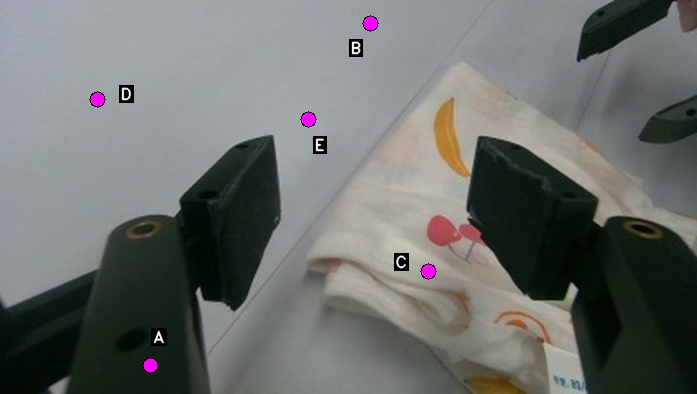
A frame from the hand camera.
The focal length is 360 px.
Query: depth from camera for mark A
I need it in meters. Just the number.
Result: 0.046
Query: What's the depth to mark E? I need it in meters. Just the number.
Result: 0.185
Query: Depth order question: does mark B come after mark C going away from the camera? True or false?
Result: True.
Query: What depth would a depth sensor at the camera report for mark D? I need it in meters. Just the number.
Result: 0.165
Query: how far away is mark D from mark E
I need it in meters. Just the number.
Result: 0.098
